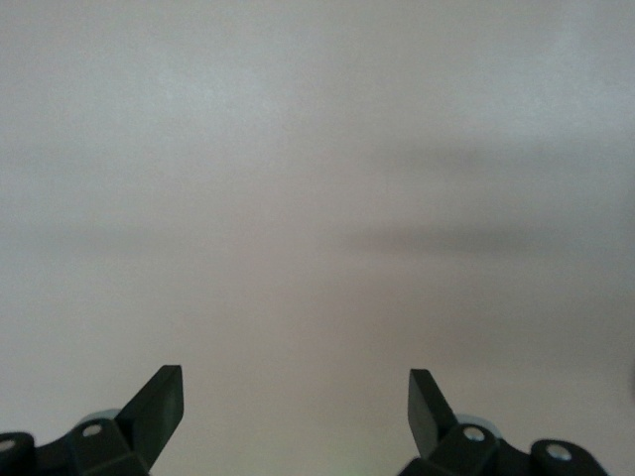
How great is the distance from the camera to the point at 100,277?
51.5 cm

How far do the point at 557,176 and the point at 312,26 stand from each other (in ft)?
1.090

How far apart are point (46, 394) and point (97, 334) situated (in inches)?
5.63

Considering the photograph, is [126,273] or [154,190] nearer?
[154,190]

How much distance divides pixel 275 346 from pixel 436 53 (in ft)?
1.365

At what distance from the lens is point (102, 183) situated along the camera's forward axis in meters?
0.479

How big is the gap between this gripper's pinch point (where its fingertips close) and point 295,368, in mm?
394

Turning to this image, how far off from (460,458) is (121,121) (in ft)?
1.623

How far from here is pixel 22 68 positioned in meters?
0.445

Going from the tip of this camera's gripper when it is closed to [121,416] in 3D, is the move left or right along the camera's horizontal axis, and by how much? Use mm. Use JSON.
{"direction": "left", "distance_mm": 50}

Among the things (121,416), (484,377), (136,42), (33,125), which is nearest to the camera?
(121,416)

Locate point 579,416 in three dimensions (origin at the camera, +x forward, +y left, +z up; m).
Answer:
(0.541, -0.368, -0.248)

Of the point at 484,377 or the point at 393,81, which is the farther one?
the point at 484,377

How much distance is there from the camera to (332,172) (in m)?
0.462

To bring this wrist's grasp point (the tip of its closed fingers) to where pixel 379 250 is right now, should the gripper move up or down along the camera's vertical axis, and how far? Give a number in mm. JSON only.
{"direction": "up", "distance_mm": 52}

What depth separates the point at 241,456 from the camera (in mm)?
590

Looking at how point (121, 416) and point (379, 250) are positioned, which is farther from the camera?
point (379, 250)

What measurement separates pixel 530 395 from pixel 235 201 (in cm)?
48.3

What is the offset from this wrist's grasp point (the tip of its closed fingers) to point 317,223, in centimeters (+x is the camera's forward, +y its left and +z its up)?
(31.6, -0.6, 8.6)

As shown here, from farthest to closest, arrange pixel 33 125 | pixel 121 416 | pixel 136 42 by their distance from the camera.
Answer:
pixel 33 125 > pixel 136 42 > pixel 121 416

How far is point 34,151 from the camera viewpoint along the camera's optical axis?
18.56 inches

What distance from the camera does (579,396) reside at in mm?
532

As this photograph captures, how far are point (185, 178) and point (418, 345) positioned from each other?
14.72 inches

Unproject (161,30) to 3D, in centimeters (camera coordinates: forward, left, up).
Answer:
(42.7, 17.8, 23.8)

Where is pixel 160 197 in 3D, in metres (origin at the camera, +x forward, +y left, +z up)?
(0.481, 0.201, 0.056)

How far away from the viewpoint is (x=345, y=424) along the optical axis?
1.849ft

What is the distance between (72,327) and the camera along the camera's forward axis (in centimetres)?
54.0
